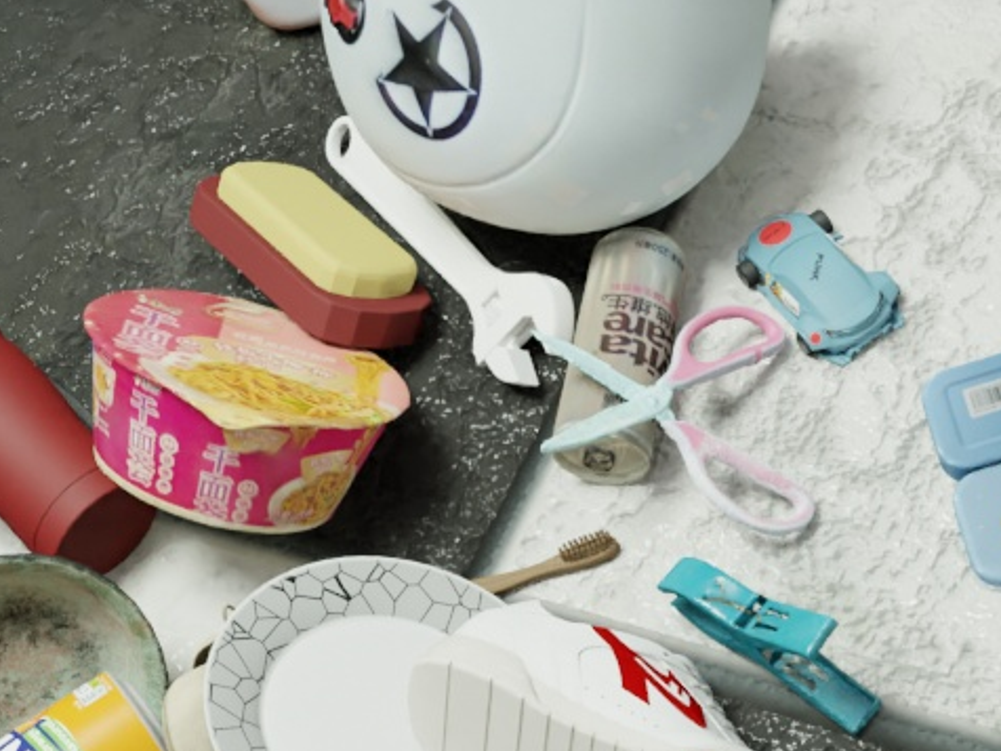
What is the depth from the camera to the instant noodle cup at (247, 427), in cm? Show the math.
Opposite edges: (91, 407), (409, 407)
Physical size parallel to the image plane ≈ 17.3 cm
Size in pixels = 409 − 91 = 318 px
Focal length ≈ 1930 px
Distance from the camera = focal length × physical size ÷ size in pixels = 1930 × 17.3 ÷ 318 = 105.0 cm
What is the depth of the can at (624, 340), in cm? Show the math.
Opposite edges: (640, 226), (598, 483)
Physical size parallel to the image plane ≈ 14.0 cm
Size in pixels = √((640 − 598)² + (483 − 226)²) = 260 px
Distance from the camera = focal length × physical size ÷ size in pixels = 1930 × 14.0 ÷ 260 = 103.9 cm
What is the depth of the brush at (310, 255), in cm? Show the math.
Opposite edges: (216, 175), (412, 343)
Physical size parallel to the image plane ≈ 15.2 cm
Size in pixels = √((412 − 216)² + (343 − 175)²) = 258 px
Distance from the camera = focal length × physical size ÷ size in pixels = 1930 × 15.2 ÷ 258 = 113.7 cm
